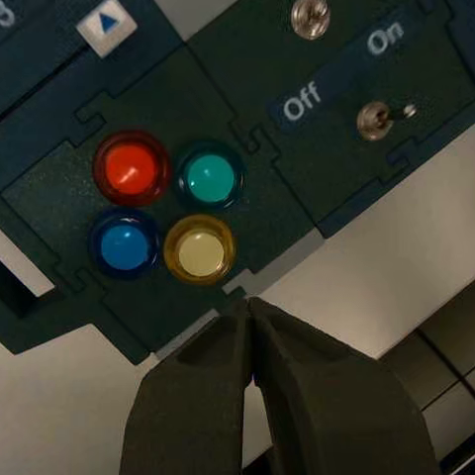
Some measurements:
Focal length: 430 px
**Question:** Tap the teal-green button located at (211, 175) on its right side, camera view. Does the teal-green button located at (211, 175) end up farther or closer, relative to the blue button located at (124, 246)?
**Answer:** closer

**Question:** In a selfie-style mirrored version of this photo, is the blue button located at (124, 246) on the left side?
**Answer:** no

